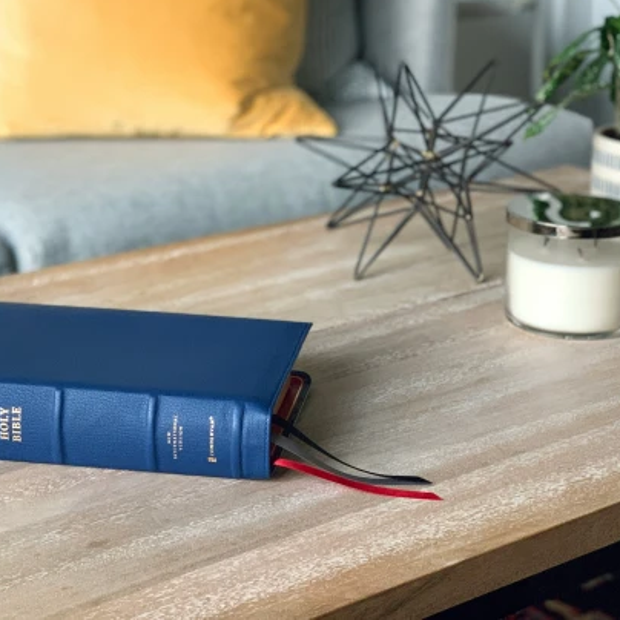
From the image, the width of the wire star sculpture near (427, 163) is estimated at 0.2 meters.
